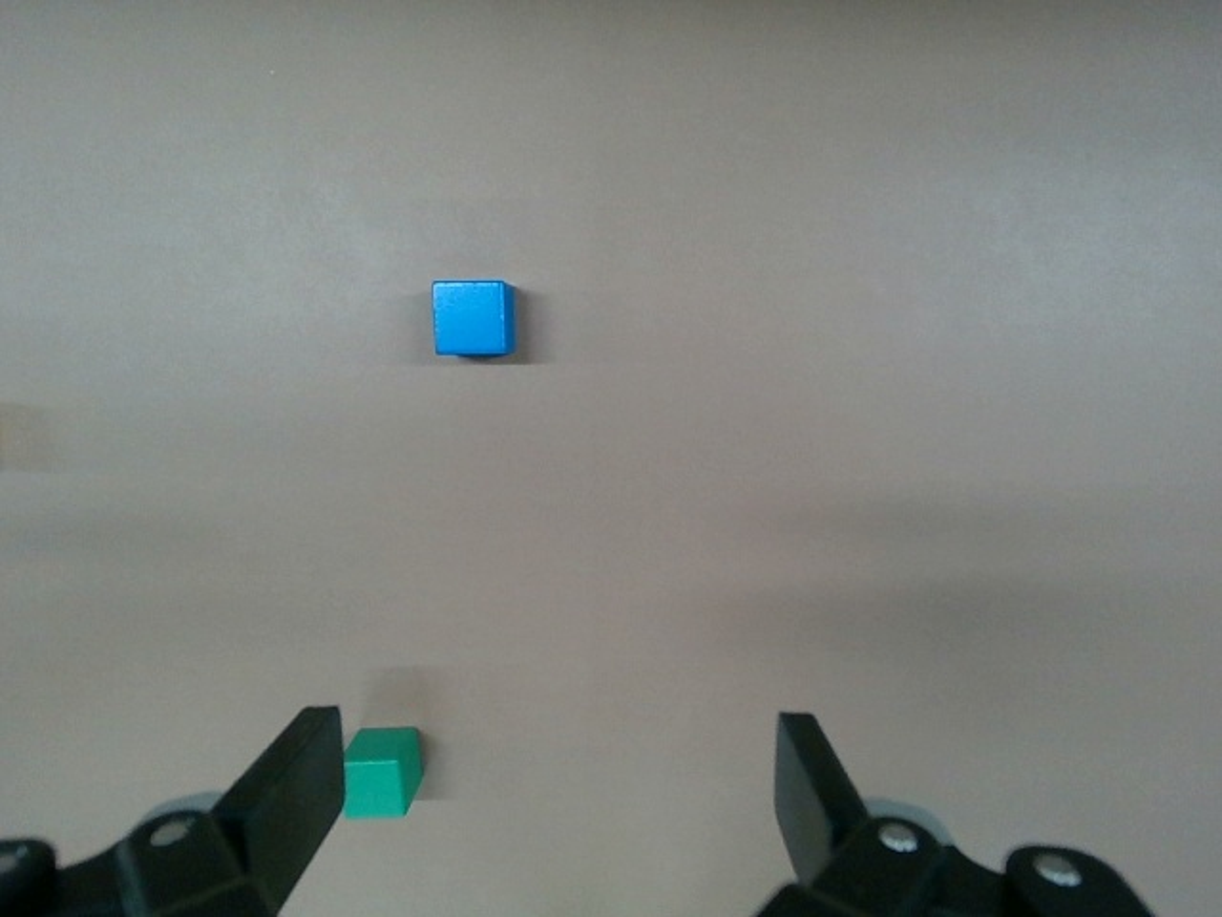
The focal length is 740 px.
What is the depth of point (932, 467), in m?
0.572
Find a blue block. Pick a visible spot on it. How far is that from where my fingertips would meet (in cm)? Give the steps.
Where the fingertips would meet: pixel (567, 730), depth ~ 16.4 cm
Blue block: pixel (472, 310), depth ~ 50.8 cm
Forward = object depth - fingertip depth = 50.8 - 16.4 = 34.4 cm
Right of the fingertips ~ -8.8 cm
Down from the fingertips ~ -16.4 cm
Straight-line distance = sqrt(forward**2 + right**2 + down**2) = sqrt(34.4**2 + (-8.8)**2 + (-16.4)**2) = 39.1 cm
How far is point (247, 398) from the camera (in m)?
0.566
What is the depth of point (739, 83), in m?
0.526
